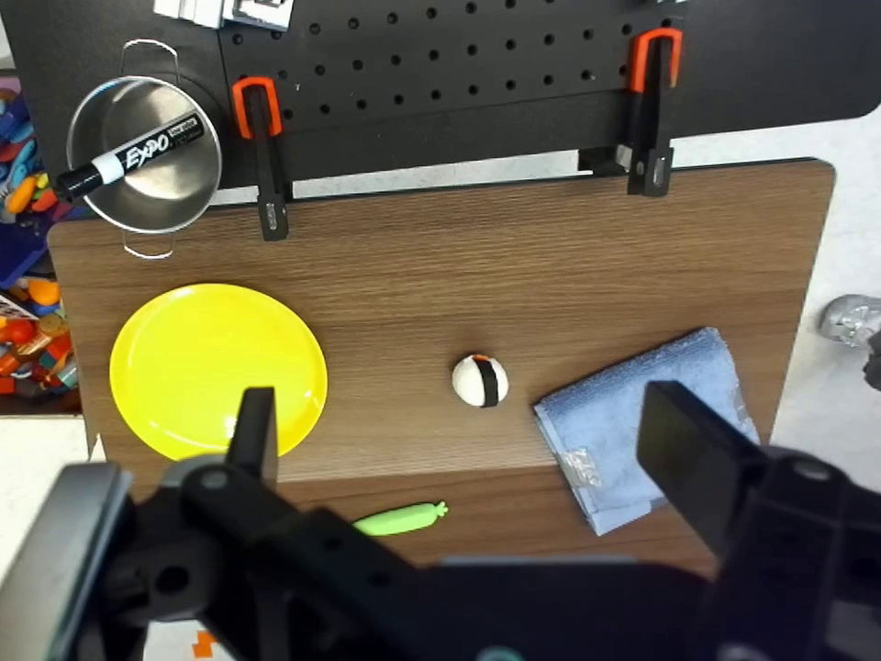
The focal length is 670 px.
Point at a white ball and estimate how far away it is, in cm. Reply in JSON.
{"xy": [469, 377], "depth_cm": 58.1}
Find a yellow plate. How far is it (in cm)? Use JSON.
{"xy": [212, 341], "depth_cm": 58.4}
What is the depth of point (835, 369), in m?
1.512
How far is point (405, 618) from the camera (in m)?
0.077
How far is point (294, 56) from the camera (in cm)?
44.4
